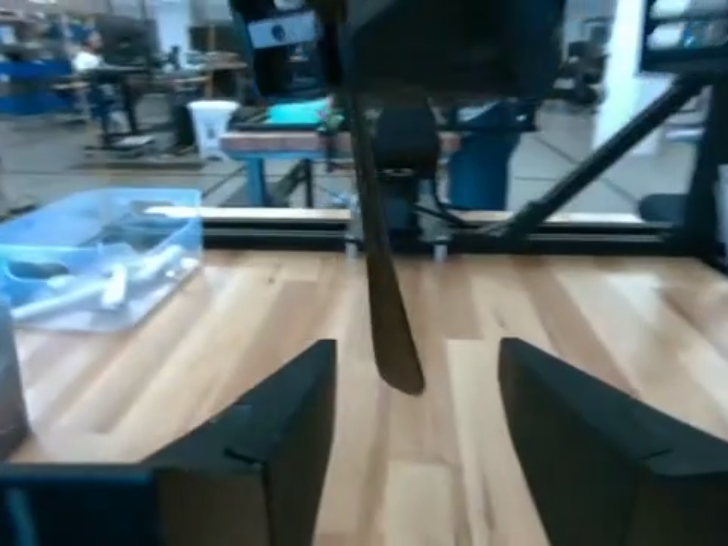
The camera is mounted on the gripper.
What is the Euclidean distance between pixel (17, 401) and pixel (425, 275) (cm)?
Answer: My estimate is 37.9 centimetres.
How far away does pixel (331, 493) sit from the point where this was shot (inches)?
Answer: It's 10.7 inches away.
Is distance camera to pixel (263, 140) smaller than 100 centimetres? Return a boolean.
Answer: False
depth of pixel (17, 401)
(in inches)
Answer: Roughly 12.2 inches from the viewpoint.
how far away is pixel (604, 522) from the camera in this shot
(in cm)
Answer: About 6.6 centimetres from the camera.
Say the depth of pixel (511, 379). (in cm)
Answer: Its depth is about 9.5 centimetres.
